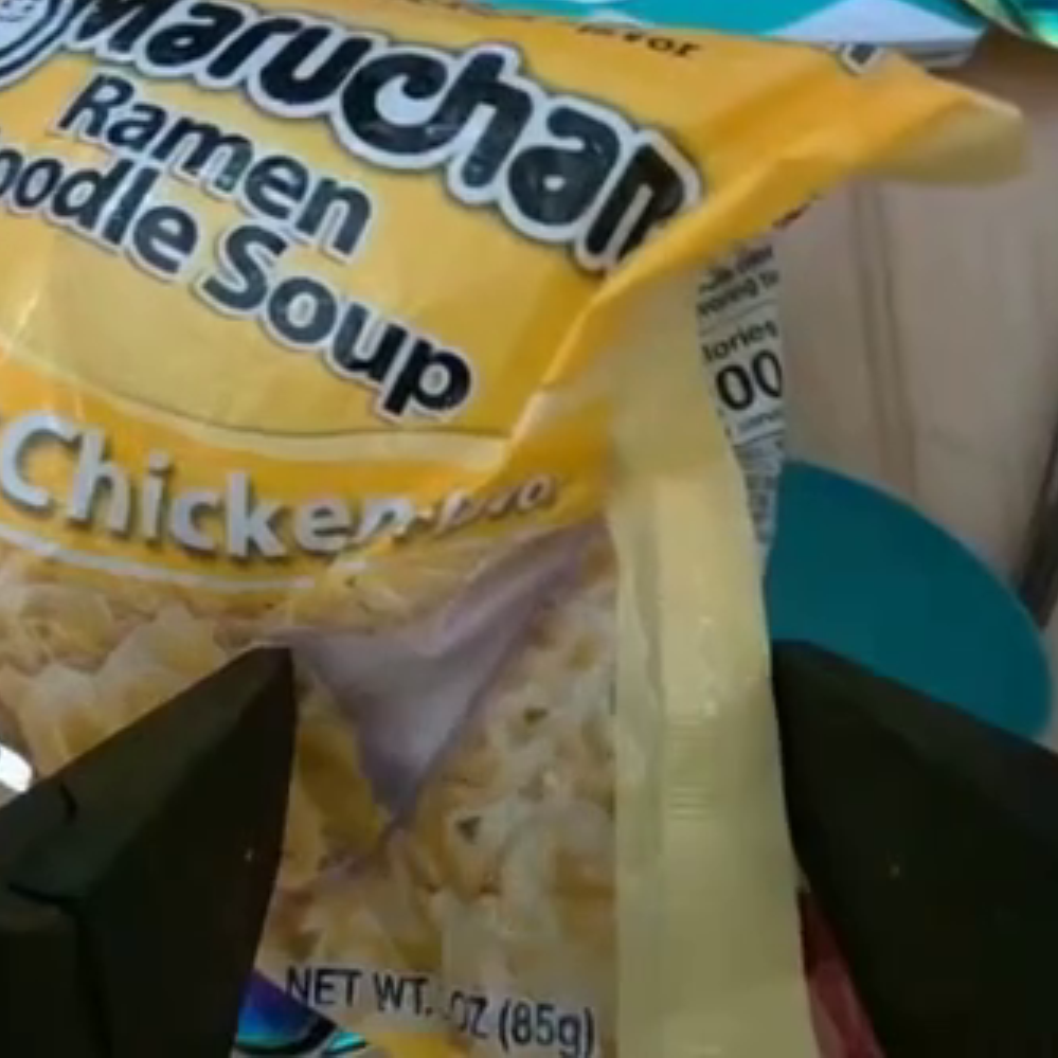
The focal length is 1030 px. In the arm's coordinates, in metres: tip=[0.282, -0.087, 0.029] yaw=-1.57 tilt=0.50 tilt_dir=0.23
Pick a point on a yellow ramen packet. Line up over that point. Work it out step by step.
Yellow ramen packet: pixel (357, 487)
Where the gripper would land: (519, 675)
Offset right in the picture ≈ -0.014 m
Offset up in the picture ≈ 0.018 m
Picture right, in the arm's axes = (cos(yaw), sin(yaw)) = (cos(-1.57), sin(-1.57)) = (0.001, -1.000)
Picture up, in the arm's axes = (-sin(yaw), cos(yaw)) = (1.000, 0.001)
Move = offset right · picture right + offset up · picture up = -0.014 · (0.001, -1.000) + 0.018 · (1.000, 0.001) = (0.018, 0.014) m
Goal = tip + move = (0.282, -0.087) + (0.018, 0.014) = (0.300, -0.073) m
Length of the move = √(0.018² + 0.014²) = 0.023 m
Already lined up (within 0.02 m)? 0.023 ≥ 0.02, so no
